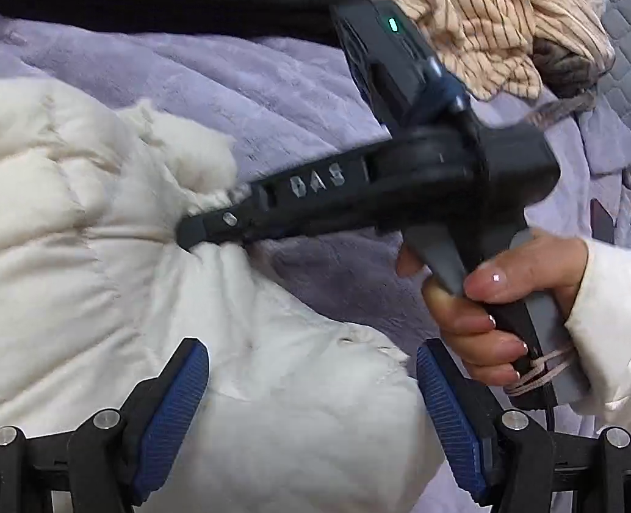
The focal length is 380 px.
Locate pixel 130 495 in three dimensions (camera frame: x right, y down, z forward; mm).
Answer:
(-37, 49, 59)

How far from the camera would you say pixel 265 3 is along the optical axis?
307mm

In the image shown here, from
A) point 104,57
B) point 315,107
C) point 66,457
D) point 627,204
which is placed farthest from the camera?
point 627,204

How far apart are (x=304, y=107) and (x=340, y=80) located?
7.6cm

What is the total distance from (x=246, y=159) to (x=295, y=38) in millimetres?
184

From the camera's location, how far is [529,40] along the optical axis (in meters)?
0.435

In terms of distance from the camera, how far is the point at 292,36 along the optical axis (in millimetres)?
343

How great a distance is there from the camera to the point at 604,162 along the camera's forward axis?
49.2cm

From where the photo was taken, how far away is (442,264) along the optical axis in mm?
159

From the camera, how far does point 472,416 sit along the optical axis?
7.7 centimetres

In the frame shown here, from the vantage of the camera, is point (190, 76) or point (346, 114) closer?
point (190, 76)

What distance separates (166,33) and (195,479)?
34.1 centimetres

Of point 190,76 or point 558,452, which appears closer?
point 558,452

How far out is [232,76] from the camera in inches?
11.32

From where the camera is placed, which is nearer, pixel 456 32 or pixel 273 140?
pixel 273 140

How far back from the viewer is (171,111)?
24.2 cm

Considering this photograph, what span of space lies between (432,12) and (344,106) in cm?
26.5

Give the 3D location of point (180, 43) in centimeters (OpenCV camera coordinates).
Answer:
(-12.1, -19.0, 28.3)

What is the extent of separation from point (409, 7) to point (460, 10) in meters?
0.084

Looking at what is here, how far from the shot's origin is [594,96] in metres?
0.480

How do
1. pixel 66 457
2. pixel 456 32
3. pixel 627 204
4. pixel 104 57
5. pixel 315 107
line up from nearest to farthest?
pixel 66 457 < pixel 104 57 < pixel 315 107 < pixel 456 32 < pixel 627 204

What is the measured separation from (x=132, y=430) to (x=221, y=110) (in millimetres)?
245

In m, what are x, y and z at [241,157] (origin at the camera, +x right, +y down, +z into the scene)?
(-0.052, -0.070, 0.257)
